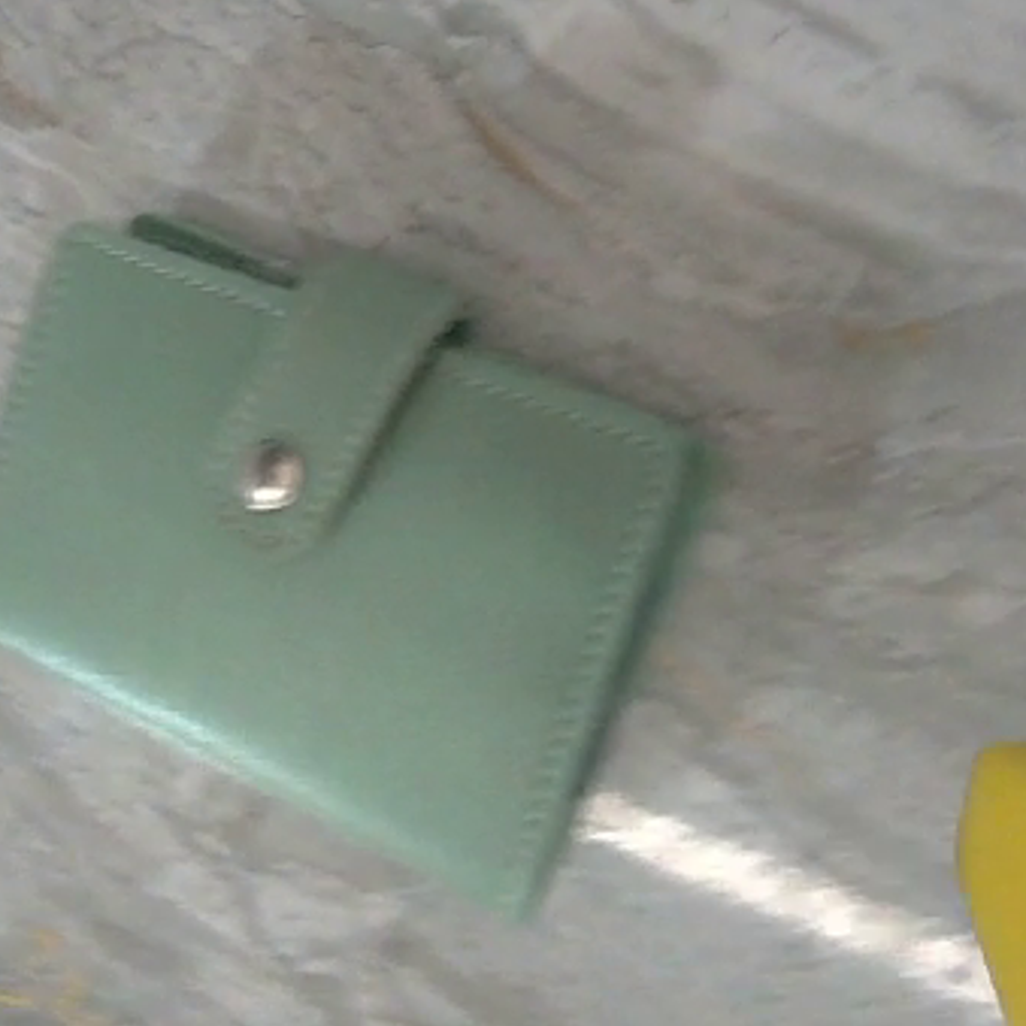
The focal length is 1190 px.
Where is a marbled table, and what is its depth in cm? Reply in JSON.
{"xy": [982, 92], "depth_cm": 16.0}
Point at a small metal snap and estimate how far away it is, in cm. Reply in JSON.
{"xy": [267, 476], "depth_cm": 17.1}
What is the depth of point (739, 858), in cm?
17.2
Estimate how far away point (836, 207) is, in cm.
16.6
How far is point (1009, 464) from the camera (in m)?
0.159
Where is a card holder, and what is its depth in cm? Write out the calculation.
Location: (334, 591)
Endpoints: (19, 356), (625, 680)
Size in the image = √((625 - 19)² + (680 - 356)²) = 687 px
True size ≈ 10.7 cm
Distance = focal length · true size / size in the image = 1190 · 10.7 / 687 = 18.5 cm
